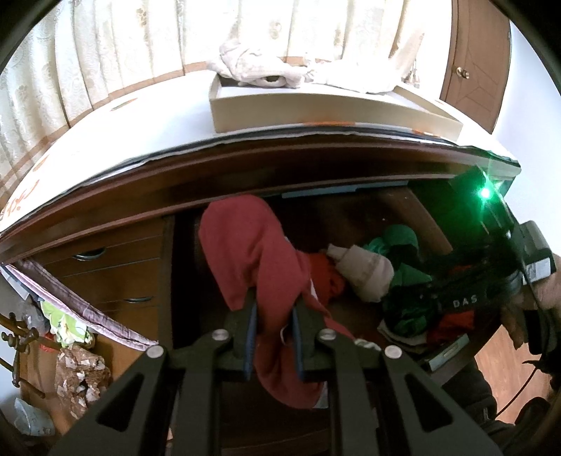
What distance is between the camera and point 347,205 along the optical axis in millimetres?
317

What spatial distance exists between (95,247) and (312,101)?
312 millimetres

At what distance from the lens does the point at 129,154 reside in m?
0.14

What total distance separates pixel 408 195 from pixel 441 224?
0.287ft

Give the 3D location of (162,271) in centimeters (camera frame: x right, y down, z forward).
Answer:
(-9.3, 2.6, 16.0)

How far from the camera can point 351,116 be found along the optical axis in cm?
15.4

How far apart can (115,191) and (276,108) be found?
14.2cm

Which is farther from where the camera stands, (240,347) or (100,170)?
(100,170)

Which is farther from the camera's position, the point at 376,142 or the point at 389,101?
the point at 389,101

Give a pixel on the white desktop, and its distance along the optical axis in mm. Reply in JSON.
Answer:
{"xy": [140, 123], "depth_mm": 194}

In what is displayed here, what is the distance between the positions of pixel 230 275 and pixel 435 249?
1.007ft

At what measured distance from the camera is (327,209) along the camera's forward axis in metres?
0.31

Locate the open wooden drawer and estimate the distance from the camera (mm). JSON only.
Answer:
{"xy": [403, 210], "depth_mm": 314}

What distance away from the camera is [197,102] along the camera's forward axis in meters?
0.22

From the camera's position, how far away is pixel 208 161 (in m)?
0.14

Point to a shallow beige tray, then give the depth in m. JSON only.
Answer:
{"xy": [316, 112], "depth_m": 0.150}

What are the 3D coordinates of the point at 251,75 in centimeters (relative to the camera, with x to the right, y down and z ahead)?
(-3.2, -22.9, 23.4)

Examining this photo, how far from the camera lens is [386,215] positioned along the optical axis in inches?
12.07

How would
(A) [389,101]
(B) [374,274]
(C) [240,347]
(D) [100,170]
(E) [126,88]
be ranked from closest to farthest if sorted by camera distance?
1. (C) [240,347]
2. (D) [100,170]
3. (B) [374,274]
4. (A) [389,101]
5. (E) [126,88]

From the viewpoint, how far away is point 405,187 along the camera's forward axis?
353 millimetres
